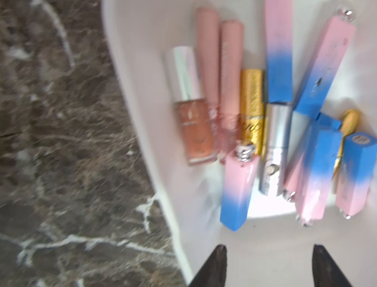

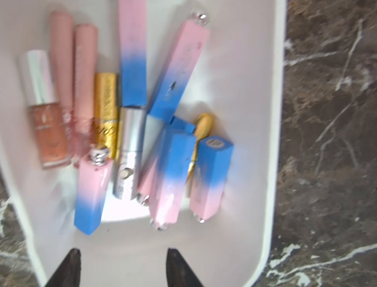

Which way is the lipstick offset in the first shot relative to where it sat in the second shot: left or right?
Right

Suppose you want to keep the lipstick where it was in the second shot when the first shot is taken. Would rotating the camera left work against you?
Yes

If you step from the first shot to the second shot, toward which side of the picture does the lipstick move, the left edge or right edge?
Left edge

